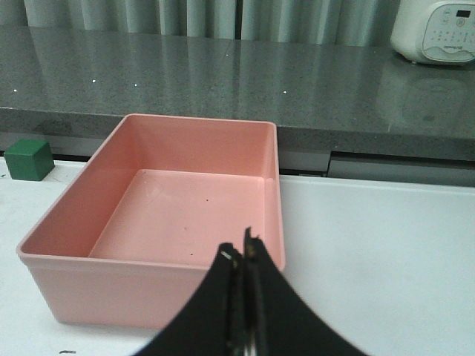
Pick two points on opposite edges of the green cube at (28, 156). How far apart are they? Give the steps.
True size ≈ 6.6 cm
Edge pixels: (28, 139), (28, 179)
Size in pixels = 179 − 139 = 40 px
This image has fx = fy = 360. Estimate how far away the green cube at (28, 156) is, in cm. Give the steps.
Distance from the camera = focal length × true size ÷ size in pixels = 360 × 6.6 ÷ 40 = 59.4 cm
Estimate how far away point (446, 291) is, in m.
0.433
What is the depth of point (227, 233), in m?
0.501
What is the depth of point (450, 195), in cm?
60.4
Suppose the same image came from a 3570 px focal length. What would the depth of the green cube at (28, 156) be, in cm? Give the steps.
Distance from the camera = focal length × true size ÷ size in pixels = 3570 × 6.6 ÷ 40 = 589.0 cm
